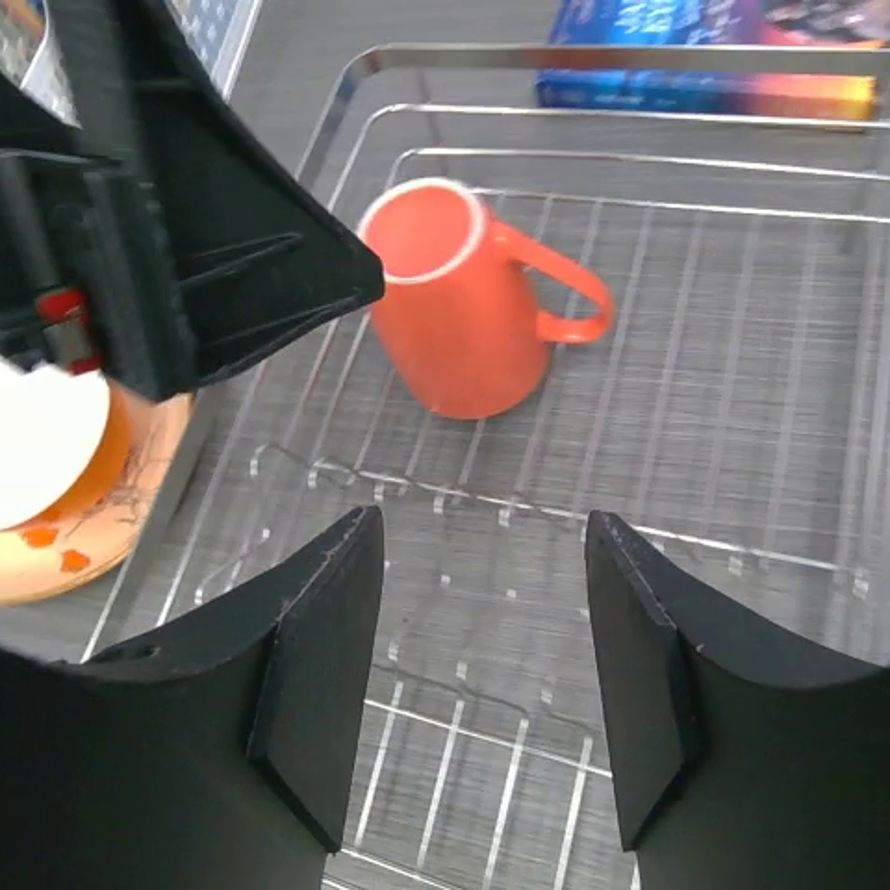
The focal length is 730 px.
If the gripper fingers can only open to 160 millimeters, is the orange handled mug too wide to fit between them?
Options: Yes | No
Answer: No
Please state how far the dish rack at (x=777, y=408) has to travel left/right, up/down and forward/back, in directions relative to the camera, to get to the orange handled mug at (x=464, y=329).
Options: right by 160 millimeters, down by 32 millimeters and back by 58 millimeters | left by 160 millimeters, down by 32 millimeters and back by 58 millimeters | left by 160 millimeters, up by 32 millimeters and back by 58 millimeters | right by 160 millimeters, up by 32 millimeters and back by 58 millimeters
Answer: left by 160 millimeters, up by 32 millimeters and back by 58 millimeters
